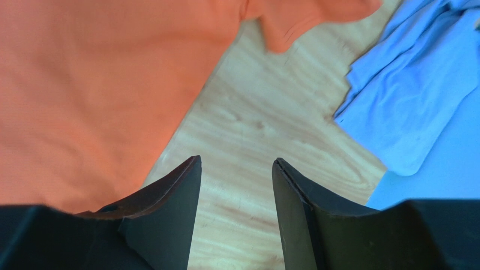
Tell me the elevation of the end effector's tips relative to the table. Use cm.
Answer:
The drop is 11.6 cm.
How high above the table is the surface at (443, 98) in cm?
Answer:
Its height is 2.8 cm.
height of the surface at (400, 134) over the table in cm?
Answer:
It's 2.9 cm up.
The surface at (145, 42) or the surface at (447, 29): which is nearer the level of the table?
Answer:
The surface at (145, 42) is lower.
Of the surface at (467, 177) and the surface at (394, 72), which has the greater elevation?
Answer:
The surface at (467, 177) is higher.
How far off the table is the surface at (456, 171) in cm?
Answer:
It's 5.1 cm up.
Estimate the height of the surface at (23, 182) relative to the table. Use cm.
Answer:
Its height is 0.0 cm.
